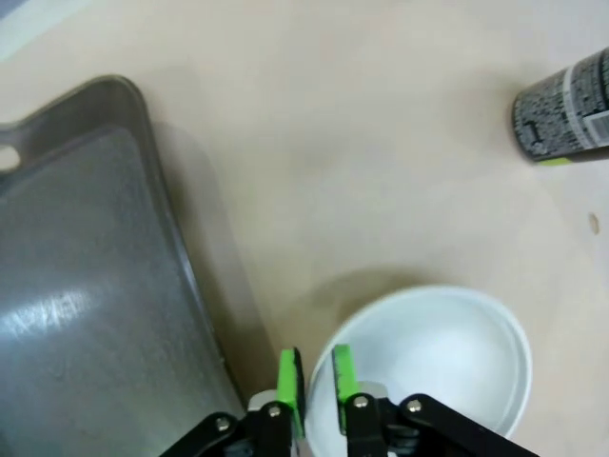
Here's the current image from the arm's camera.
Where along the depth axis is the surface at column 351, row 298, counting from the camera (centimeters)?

Approximately 18 cm.

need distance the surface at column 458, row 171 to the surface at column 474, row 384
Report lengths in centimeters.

Somewhere around 11 cm.

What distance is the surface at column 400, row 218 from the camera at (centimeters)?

About 18 cm.

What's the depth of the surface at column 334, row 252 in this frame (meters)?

0.18 m or so.

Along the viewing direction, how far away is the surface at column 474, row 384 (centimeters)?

The camera is 15 cm from the surface at column 474, row 384.

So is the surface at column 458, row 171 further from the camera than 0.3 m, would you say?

No.

